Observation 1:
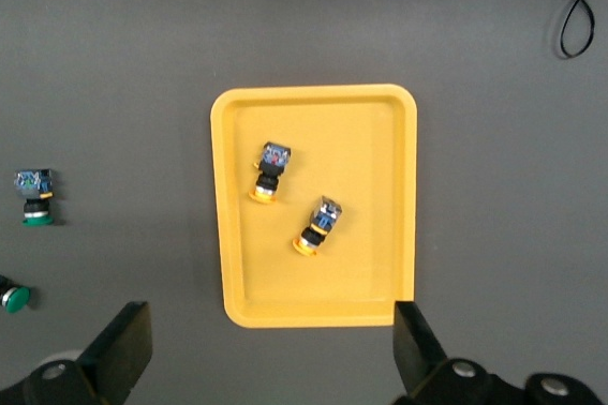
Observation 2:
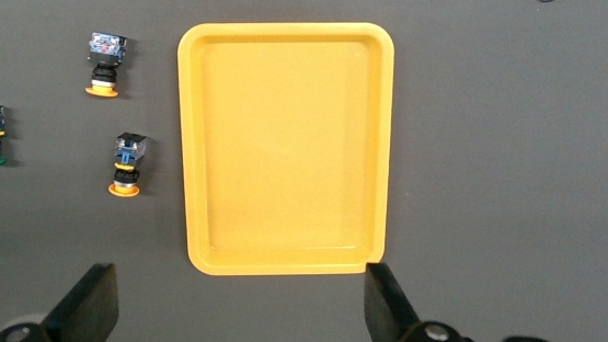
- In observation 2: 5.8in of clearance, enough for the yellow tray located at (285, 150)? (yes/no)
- no
